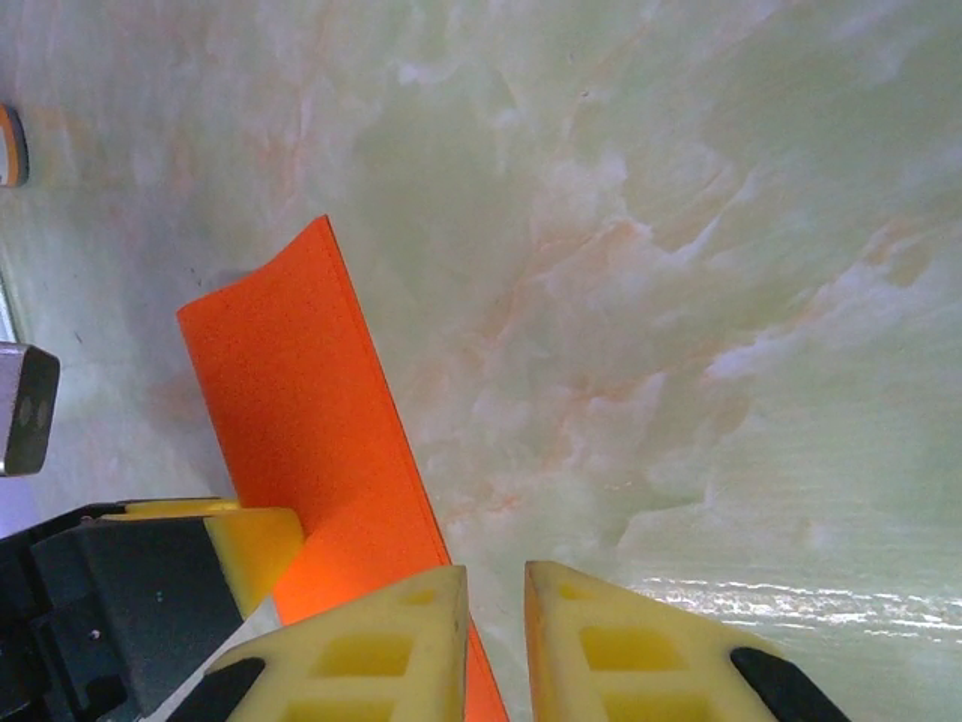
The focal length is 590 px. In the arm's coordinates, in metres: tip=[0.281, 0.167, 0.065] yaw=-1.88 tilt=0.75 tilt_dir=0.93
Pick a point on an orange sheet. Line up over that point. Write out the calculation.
Orange sheet: pixel (278, 342)
Where the gripper would land: (650, 484)
Gap right in the picture ≈ -0.145 m
Gap up in the picture ≈ 0.020 m
Picture right, in the arm's axes = (cos(yaw), sin(yaw)) = (cos(-1.88), sin(-1.88)) = (-0.304, -0.953)
Picture up, in the arm's axes = (-sin(yaw), cos(yaw)) = (0.953, -0.304)
Move = gap right × picture right + gap up × picture up = -0.145 × (-0.304, -0.953) + 0.020 × (0.953, -0.304) = (0.063, 0.132) m
Goal = tip + move = (0.281, 0.167) + (0.063, 0.132) = (0.344, 0.299) m
Distance to move = √(0.063² + 0.132²) = 0.146 m
Lined up already (within 0.02 m)? 0.146 ≥ 0.02, so no
